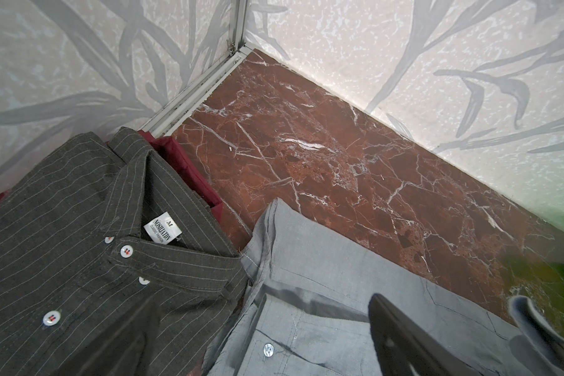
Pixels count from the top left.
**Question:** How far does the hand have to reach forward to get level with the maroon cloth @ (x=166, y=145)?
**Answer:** Around 10.0 inches forward.

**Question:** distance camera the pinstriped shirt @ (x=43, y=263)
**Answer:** I'd estimate 8.0 inches.

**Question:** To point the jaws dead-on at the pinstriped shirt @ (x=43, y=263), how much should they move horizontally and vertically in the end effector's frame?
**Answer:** Move 8.3 inches to the left and 2.5 inches down.

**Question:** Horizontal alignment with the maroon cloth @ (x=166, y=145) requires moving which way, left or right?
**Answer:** Pretty sure it's left.

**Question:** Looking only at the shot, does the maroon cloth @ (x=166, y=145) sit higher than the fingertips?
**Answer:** Yes.

